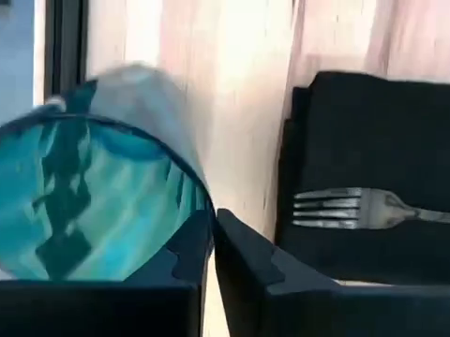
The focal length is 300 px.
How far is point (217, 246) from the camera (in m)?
0.09
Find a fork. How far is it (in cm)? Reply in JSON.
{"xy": [354, 207], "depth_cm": 18.6}
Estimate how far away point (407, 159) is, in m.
0.18
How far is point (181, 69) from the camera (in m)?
0.20
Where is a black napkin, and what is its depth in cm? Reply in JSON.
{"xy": [383, 135], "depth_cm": 17.6}
